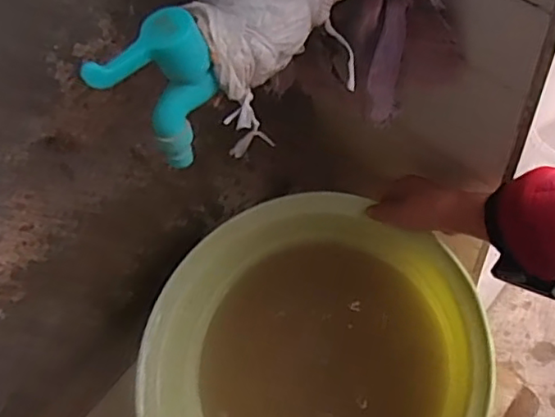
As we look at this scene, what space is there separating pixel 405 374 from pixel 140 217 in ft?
1.138

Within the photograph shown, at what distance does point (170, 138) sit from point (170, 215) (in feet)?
1.122

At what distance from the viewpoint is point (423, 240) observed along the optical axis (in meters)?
0.632

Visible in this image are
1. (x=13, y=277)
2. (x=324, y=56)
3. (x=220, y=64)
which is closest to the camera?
(x=220, y=64)

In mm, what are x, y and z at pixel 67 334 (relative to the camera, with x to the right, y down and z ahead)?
(-222, 133, 712)

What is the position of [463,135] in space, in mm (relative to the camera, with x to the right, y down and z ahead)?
(178, -70, 546)

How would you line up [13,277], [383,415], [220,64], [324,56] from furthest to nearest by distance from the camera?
1. [383,415]
2. [13,277]
3. [324,56]
4. [220,64]

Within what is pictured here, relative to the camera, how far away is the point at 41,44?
0.448 m

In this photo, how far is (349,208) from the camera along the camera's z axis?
67.0cm

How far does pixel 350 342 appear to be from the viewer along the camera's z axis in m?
0.715

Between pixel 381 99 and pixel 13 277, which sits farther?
pixel 13 277

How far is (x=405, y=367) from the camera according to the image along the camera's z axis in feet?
2.310

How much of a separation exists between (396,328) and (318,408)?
124mm

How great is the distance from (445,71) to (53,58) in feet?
0.978

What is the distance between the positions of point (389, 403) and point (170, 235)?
31.6 centimetres

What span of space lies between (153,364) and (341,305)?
0.216 meters

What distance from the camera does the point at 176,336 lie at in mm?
656

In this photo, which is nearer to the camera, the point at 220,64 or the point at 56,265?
the point at 220,64

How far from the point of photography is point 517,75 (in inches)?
16.95

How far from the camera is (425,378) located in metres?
0.699

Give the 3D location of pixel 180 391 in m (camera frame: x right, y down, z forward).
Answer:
(-0.091, 0.181, 0.643)

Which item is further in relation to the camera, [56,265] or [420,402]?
[420,402]

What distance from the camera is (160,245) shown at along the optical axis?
0.721m
